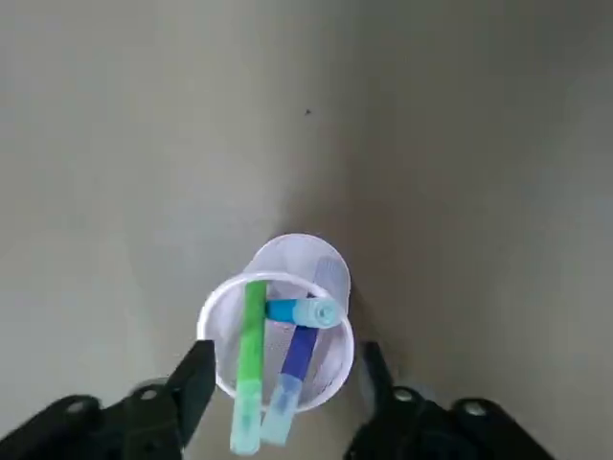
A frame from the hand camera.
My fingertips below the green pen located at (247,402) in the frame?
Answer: no
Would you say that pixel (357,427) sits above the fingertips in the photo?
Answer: no
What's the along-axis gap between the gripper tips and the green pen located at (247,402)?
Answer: 41 mm
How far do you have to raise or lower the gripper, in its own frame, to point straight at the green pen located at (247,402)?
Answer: down 47 mm
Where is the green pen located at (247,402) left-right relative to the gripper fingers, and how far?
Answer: left 26 mm
